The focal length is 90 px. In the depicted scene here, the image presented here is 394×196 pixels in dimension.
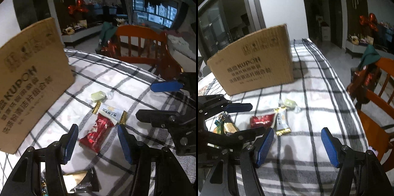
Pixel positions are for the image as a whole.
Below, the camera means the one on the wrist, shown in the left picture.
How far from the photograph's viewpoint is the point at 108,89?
0.189 metres

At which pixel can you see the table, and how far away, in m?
[129,84], 0.194 m

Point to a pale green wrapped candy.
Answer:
(98, 96)

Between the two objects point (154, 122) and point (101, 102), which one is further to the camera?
point (101, 102)

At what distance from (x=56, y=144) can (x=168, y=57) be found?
572mm

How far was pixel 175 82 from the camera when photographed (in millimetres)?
105

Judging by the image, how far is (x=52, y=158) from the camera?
0.054 m

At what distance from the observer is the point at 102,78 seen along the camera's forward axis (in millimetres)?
211

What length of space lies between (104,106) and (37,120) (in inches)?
5.39

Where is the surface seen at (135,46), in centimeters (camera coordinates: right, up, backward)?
(72.4, 99.9, -147.9)

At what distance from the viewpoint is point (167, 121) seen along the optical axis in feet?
0.227

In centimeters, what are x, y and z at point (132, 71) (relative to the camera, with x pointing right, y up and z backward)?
(8.8, 6.7, -21.7)

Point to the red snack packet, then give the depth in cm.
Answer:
(96, 134), 12.1 cm

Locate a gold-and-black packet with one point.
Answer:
[82,182]

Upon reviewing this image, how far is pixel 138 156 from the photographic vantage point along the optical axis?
6.2cm

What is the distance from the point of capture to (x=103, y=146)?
0.415ft

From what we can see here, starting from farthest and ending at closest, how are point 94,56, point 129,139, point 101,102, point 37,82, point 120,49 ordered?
point 120,49 > point 94,56 > point 101,102 > point 37,82 > point 129,139

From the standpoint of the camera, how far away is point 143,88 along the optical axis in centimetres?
18.4

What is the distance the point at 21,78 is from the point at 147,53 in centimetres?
55.1
